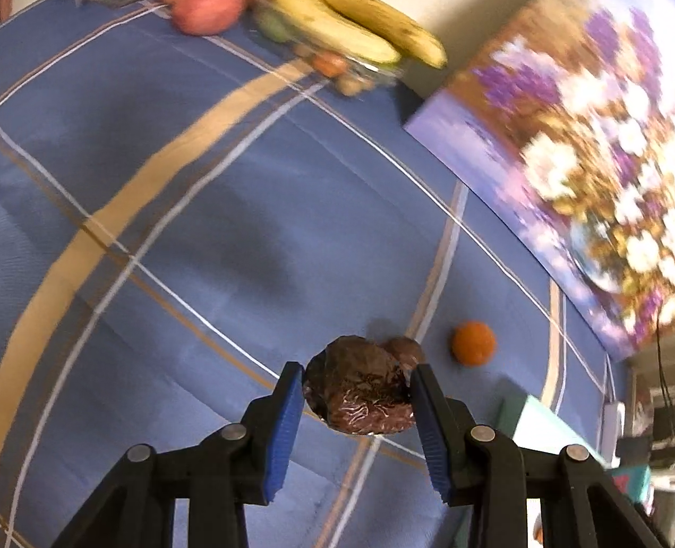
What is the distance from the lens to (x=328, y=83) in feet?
1.009

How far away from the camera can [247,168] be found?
22.8cm

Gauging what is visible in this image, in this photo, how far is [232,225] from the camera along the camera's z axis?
209mm

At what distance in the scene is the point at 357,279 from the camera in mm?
241

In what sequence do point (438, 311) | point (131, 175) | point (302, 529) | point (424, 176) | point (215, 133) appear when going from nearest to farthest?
point (302, 529)
point (131, 175)
point (215, 133)
point (438, 311)
point (424, 176)

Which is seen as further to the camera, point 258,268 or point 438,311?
point 438,311

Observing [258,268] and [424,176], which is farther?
[424,176]

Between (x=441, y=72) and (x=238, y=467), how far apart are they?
444 millimetres

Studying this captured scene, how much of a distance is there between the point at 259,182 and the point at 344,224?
7.3cm

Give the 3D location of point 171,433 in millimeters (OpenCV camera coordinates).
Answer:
(-94, 88, 151)

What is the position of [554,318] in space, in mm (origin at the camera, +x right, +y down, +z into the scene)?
(287, 58, 360)

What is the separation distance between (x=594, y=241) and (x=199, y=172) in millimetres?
452

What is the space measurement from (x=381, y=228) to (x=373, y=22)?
22.5 cm

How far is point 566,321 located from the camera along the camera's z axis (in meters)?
0.380

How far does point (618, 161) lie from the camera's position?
0.832 feet

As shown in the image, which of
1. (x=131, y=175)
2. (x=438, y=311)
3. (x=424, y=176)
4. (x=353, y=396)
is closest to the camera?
(x=353, y=396)

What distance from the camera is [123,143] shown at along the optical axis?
0.188m

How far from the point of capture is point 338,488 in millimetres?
181

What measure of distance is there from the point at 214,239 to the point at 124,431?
132 mm

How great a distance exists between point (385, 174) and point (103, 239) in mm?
239

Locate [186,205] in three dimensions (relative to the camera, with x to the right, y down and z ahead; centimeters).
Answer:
(-10.1, -4.6, 19.8)

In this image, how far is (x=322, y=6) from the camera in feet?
0.849
